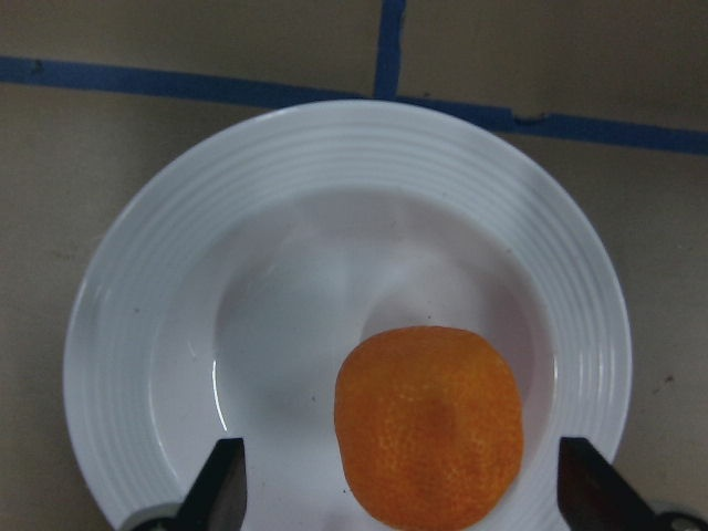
[request] How far away does the point at (x=341, y=163) sit from the point where this was shot, in cm? Answer in a sentence.
[reply] I'd estimate 20.6 centimeters.
[request] How far away does the point at (x=41, y=458) sit from the point where this was shot, in cm? Answer in a sentence.
[reply] I'd estimate 24.0 centimeters.
[request] How far away does the point at (x=14, y=180) sit from the point where this was shot, in cm? Answer in a sentence.
[reply] I'd estimate 22.8 centimeters.
[request] How far away does the point at (x=662, y=144) sit from the point where this was shot, in cm? Answer in a sentence.
[reply] I'd estimate 24.4 centimeters.
[request] How far away does the point at (x=480, y=284) sit from the point where this was shot, in cm? Answer in a sentence.
[reply] I'd estimate 22.8 centimeters.
[request] How far away does the point at (x=498, y=125) sit from the point where this was shot, in cm? Answer in a sentence.
[reply] I'd estimate 23.7 centimeters.
